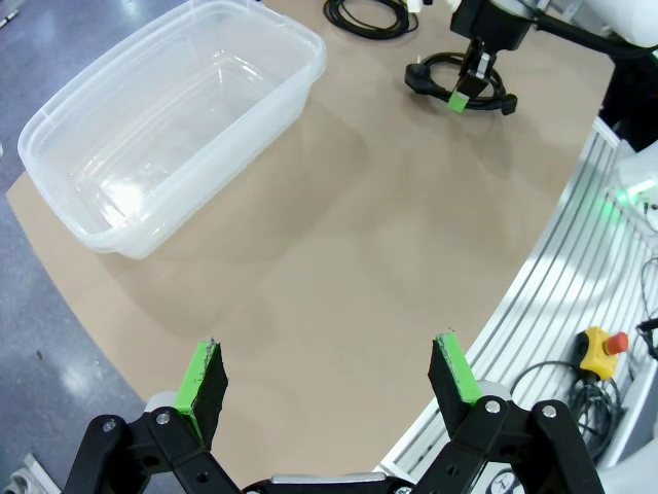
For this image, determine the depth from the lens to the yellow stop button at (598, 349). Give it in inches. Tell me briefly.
It's about 21 inches away.
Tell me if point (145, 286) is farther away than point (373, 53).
no
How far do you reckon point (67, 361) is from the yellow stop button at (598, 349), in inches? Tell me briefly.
~62 inches
